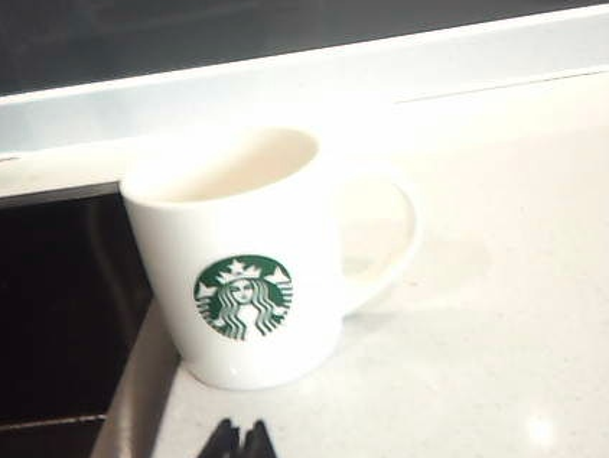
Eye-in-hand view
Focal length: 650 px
Of the pair the surface at (501, 31) and the surface at (65, 351), the one farther out is the surface at (501, 31).
The vector from the surface at (377, 252) to the surface at (248, 292) has a length of 12.3 centimetres.
The surface at (248, 292) is at a depth of 25.8 centimetres.
Measured from the camera, the surface at (534, 91) is 55.6 centimetres away.
As the crow flies, the surface at (453, 224) to the surface at (534, 91) is 23.8 centimetres.
From where the picture was taken, the surface at (377, 252) is about 36.4 centimetres away.
Of the surface at (453, 224) and the surface at (75, 198), the more distant from the viewpoint is the surface at (75, 198).
